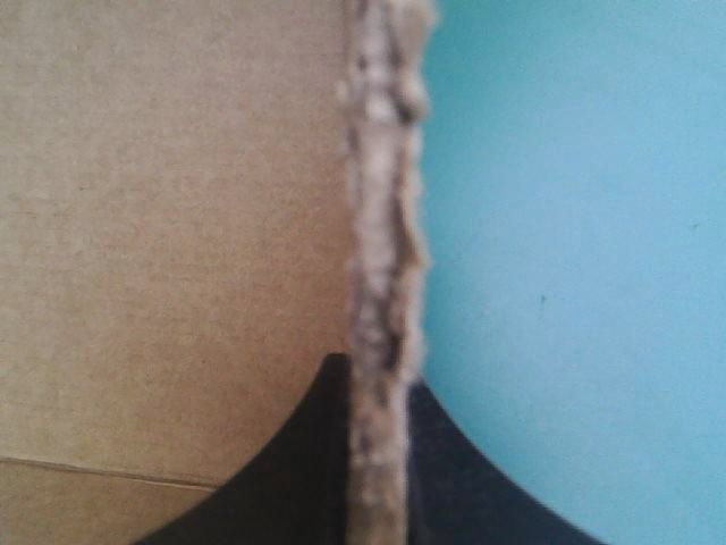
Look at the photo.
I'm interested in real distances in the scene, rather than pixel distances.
Measured point to point, the spot at pixel x=494, y=484 and the spot at pixel x=263, y=501 are 3 cm apart.
The distance between the camera and the spot at pixel x=436, y=418 comes out to 9 cm.
Along the camera's viewing axis, the spot at pixel x=537, y=511 is 7 cm out.
From the viewpoint of this photo, the spot at pixel x=482, y=475 is 8 cm away.
The photo places the spot at pixel x=464, y=513 at a depth of 7 cm.
Of the two, the spot at pixel x=420, y=411 and the spot at pixel x=263, y=501, the one nearest the camera is the spot at pixel x=263, y=501.
